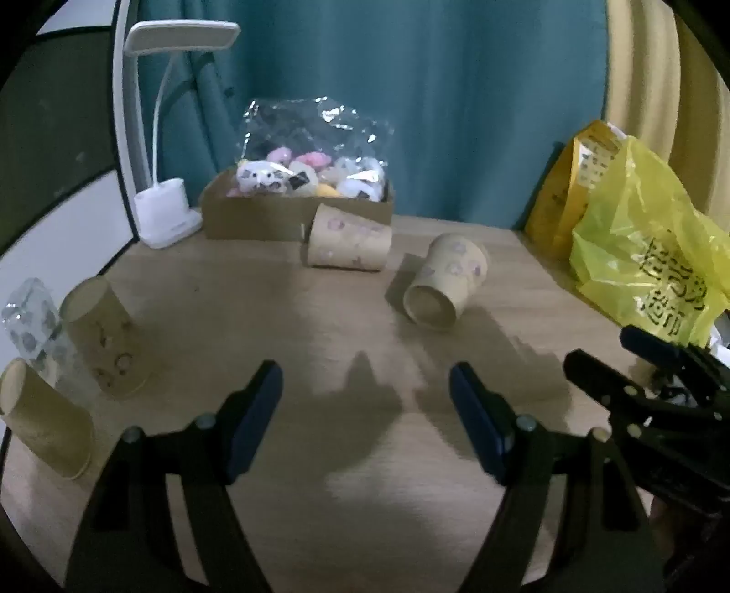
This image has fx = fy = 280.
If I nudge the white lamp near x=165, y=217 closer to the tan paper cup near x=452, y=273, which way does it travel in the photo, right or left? right
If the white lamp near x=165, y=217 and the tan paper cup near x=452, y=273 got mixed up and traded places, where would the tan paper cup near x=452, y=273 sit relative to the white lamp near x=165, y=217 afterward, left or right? left
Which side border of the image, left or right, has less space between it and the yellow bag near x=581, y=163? right
